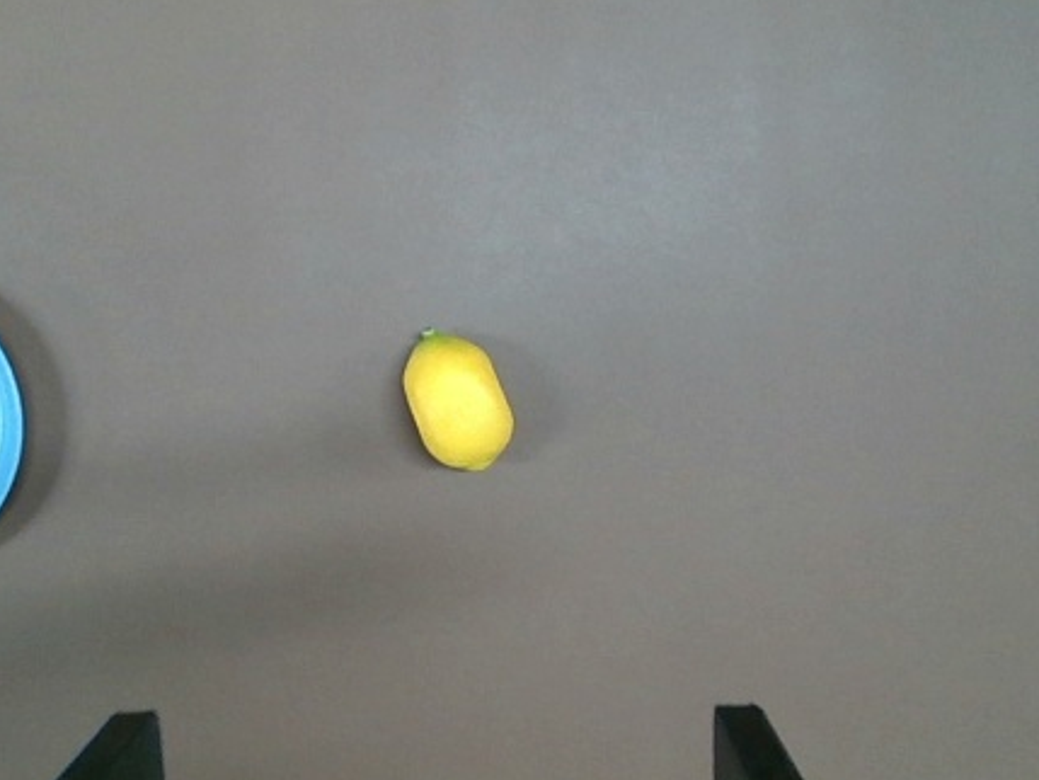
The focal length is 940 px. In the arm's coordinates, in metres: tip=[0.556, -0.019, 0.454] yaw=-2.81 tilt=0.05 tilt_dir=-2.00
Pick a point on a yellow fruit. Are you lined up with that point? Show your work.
Yellow fruit: at (456, 398)
Where the gripper would land: (455, 425)
Error right in the image ≈ 0.001 m
Error up in the image ≈ 0.016 m
Image right, in the arm's axes = (cos(yaw), sin(yaw)) = (cos(-2.81), sin(-2.81)) = (-0.946, -0.326)
Image up, in the arm's axes = (-sin(yaw), cos(yaw)) = (0.326, -0.946)
Move = error right × image right + error up × image up = 0.001 × (-0.946, -0.326) + 0.016 × (0.326, -0.946) = (0.004, -0.015) m
New position = tip + move = (0.556, -0.019) + (0.004, -0.015) = (0.560, -0.034) m
Distance to move = √(0.004² + (-0.015)²) = 0.016 m
Lined up (within 0.02 m)? 0.016 < 0.02, so yes
